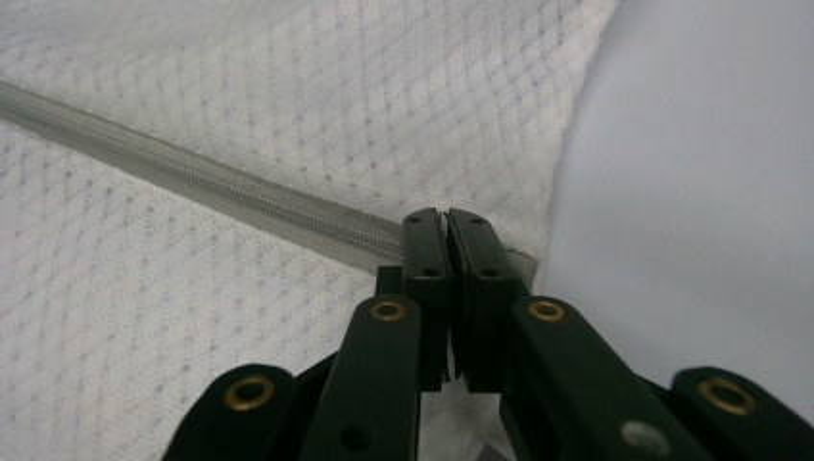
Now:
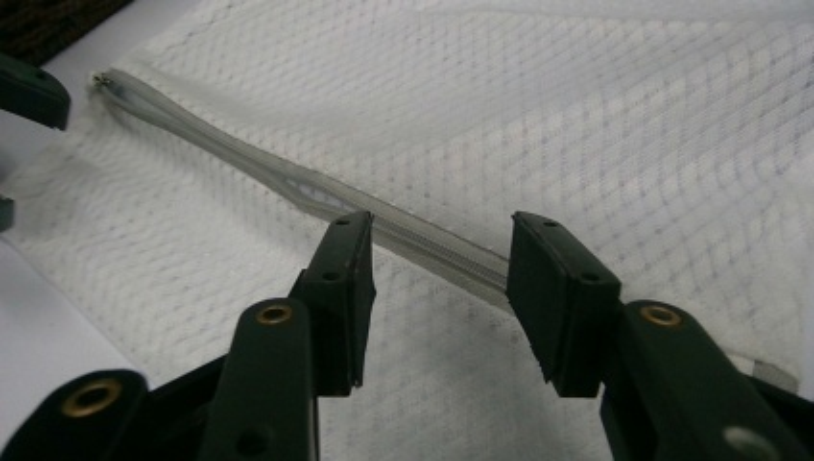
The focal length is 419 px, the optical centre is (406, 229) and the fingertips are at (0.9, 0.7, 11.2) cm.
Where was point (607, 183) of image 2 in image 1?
[392, 90]
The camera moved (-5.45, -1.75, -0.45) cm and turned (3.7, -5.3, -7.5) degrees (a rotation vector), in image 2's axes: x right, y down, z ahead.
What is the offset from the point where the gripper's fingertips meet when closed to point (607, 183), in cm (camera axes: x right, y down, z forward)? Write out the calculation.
Same point in image 1: (392, 90)
Lens distortion: small
Corrected for the turn = (392, 90) rotated by (-3.7, 5.3, 7.5) degrees = (447, 121)
Parallax in x = 447 − 607 = -160 px
Pixels from centre = 447 − 406 = 41 px
Depth = (focal length × move right − pixels from centre × move ahead) / parallax = (419 × (-5.45) − 41 × (-0.45)) / (-160) = (-2283.55 − (-18.45)) / (-160) = -2265.1 / (-160) = 14.2 cm
Right of the camera = (x − centre x) × depth / focal length = (607 − 406) × 14.2 / 419 = 6.8 cm
Down from the camera = (y − centre y) × depth / focal length = (183 − 229) × 14.2 / 419 = -1.6 cm
Offset = (right, down, depth) − fingertips = (6.8, -1.6, 14.2) − (0.9, 0.7, 11.2) = (5.9, -2.3, 3.0) cm
Is that point where the fingertips would close? no
